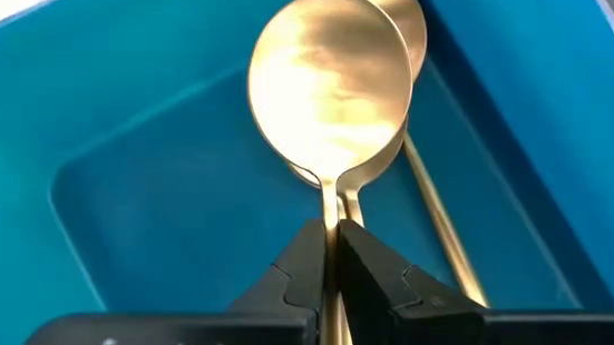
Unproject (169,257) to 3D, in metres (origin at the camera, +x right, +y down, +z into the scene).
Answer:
(-0.055, 0.034, 0.145)

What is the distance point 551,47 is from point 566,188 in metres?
0.05

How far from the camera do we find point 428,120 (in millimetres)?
153

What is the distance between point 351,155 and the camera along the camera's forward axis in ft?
0.35

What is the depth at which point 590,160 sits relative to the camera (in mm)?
113

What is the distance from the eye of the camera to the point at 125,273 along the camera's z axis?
14.3 cm

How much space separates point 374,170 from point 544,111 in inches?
2.30

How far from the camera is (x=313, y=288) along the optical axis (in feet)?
0.21

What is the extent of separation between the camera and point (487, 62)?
0.426 ft

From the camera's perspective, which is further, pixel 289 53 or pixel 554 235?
pixel 554 235

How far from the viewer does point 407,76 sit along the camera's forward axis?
0.10 m

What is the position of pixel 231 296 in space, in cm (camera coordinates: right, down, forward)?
(-3.0, 5.0, 14.4)

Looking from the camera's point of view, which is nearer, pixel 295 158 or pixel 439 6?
pixel 295 158

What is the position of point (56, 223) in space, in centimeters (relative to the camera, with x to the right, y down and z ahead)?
(-10.1, 2.0, 14.3)

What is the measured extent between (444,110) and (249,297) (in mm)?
124

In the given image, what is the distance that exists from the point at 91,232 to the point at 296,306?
0.396 ft

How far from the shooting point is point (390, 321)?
0.208 ft

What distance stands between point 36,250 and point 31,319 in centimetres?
2.7

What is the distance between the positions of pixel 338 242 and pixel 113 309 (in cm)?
10.2

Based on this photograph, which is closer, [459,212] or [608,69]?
[608,69]

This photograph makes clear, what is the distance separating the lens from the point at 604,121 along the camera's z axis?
10.3cm
